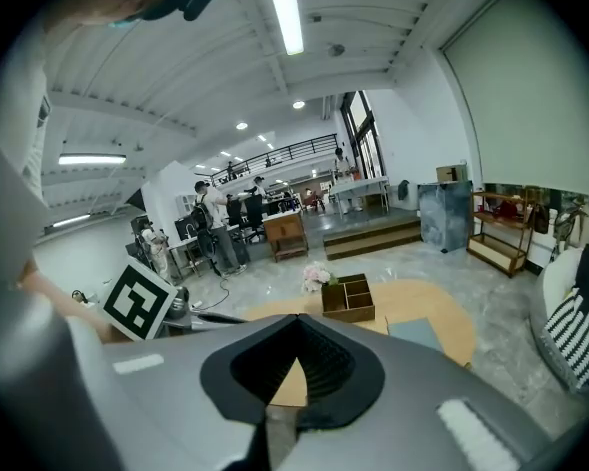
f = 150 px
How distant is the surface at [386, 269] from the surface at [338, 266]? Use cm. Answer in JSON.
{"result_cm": 57.3}
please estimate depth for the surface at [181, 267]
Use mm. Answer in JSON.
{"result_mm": 3044}
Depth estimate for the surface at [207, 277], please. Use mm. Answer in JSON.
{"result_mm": 2633}
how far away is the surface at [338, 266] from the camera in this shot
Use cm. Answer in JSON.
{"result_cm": 180.9}
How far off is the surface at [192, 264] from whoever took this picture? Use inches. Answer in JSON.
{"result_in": 115.0}
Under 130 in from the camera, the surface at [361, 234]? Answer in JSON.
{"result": true}
